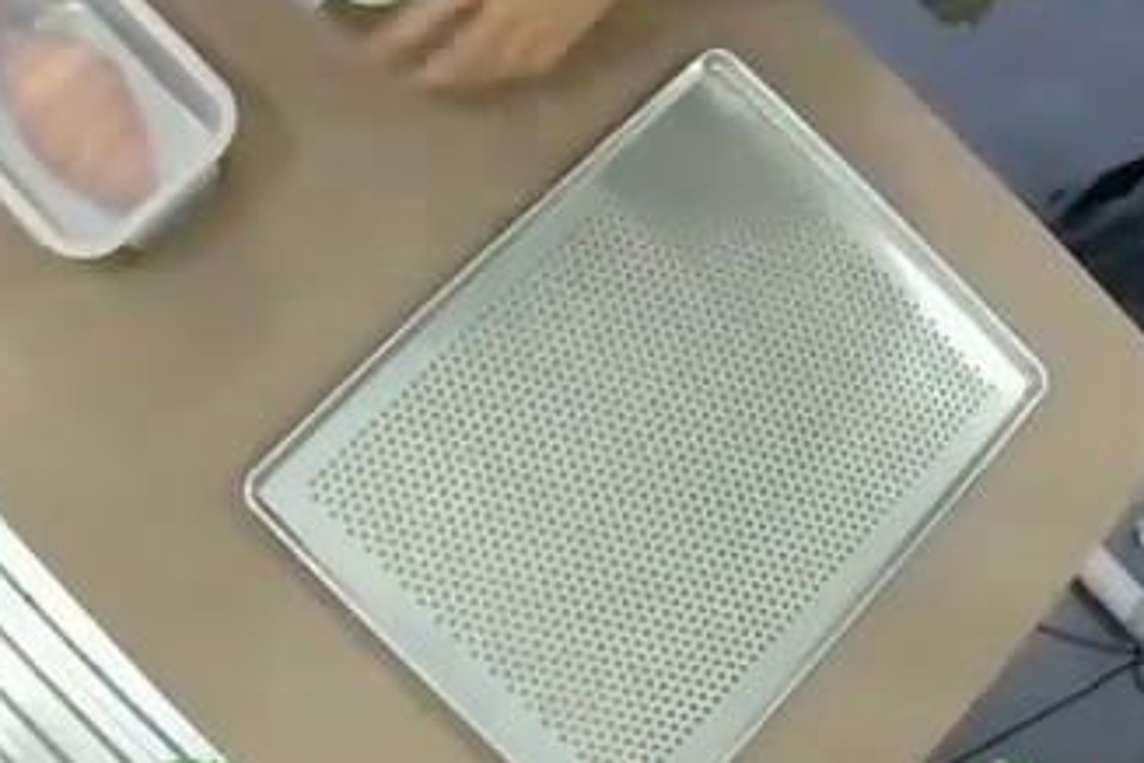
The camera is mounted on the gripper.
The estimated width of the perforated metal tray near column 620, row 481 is 40.4 centimetres.
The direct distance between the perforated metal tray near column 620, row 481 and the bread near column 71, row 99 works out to 39.2 centimetres.
